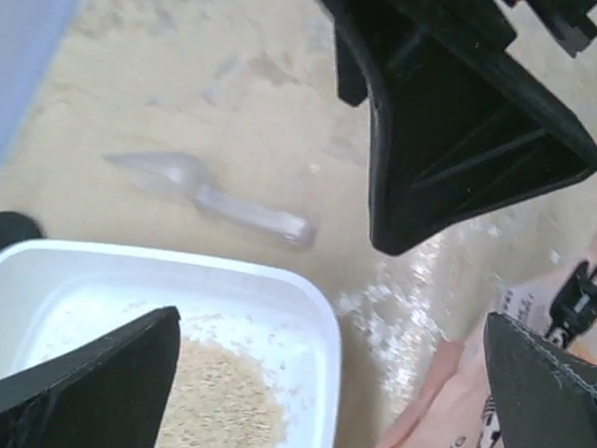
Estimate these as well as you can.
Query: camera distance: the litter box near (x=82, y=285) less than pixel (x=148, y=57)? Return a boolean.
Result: True
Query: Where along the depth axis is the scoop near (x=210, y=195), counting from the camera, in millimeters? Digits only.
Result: 510
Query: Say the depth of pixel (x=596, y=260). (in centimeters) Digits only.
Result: 26.5
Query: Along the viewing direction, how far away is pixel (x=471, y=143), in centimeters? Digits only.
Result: 14.1
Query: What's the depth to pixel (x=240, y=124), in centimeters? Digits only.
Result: 57.4
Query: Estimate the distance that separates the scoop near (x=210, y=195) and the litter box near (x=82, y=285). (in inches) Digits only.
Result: 6.2
